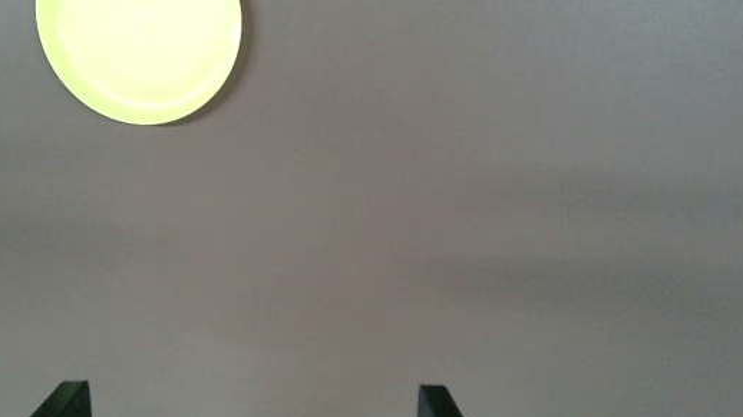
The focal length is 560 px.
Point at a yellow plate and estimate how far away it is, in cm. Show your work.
Pixel: (139, 13)
Edges: (36, 15), (241, 15)
Span in pixels = 241 - 36 = 205 px
True span: about 18.4 cm
Depth = focal length * true span / span in pixels = 560 * 18.4 / 205 = 50.3 cm
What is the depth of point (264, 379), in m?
0.596
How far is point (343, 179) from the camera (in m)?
0.527
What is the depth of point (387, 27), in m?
0.485
